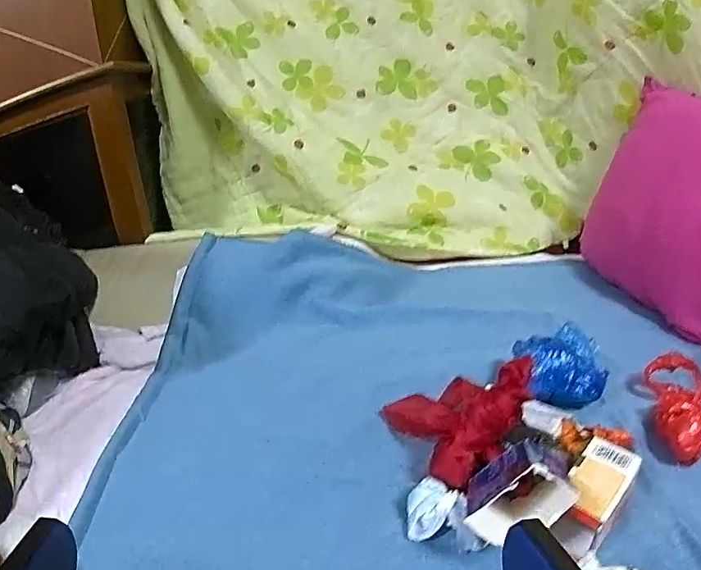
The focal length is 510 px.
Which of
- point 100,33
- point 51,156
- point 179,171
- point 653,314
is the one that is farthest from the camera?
point 179,171

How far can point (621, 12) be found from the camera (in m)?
0.739

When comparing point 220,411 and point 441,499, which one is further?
point 220,411

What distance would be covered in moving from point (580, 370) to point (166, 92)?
39.41 inches

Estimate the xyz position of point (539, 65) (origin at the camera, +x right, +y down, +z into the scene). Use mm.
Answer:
(421, -495, 983)

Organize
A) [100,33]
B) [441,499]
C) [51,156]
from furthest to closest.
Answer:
[51,156], [100,33], [441,499]

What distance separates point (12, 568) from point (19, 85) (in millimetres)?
1112

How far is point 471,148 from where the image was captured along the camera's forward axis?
1.036 m

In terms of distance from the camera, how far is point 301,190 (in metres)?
1.010

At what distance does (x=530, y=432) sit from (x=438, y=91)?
2.810 feet

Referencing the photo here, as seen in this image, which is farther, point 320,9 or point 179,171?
point 179,171

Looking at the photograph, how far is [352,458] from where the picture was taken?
17.17 inches

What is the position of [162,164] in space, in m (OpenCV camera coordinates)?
(-0.425, -0.295, 1.100)

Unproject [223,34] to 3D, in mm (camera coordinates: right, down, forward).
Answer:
(-255, -565, 991)

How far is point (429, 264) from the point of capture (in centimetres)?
92.4

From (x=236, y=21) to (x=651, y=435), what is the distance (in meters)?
1.063

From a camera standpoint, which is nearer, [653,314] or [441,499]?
[441,499]

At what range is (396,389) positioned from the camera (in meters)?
0.529

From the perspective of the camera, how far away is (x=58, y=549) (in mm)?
83

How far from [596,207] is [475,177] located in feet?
0.975

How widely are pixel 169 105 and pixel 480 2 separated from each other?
0.735 m

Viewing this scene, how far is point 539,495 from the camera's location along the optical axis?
0.283 meters

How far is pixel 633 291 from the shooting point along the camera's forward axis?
68.9 cm
